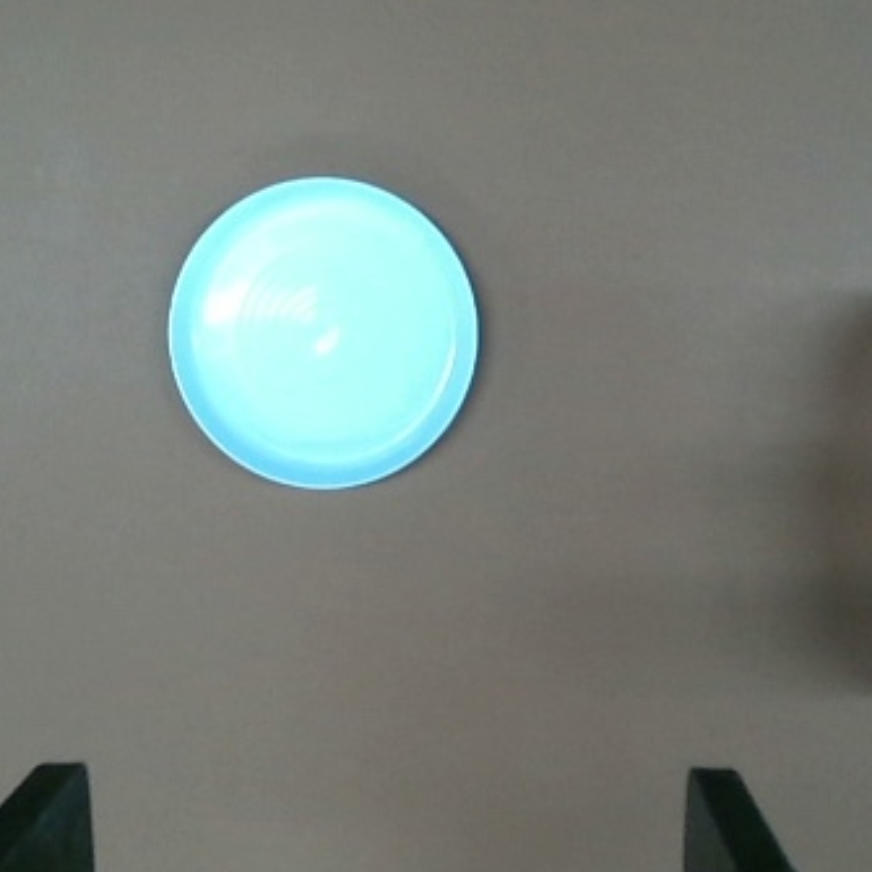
Check whether the light blue plate measures more than 90 millimetres from side to side.
=> Yes
distance camera the light blue plate
Roughly is fine. Tell me briefly.
=> Its depth is about 613 millimetres.
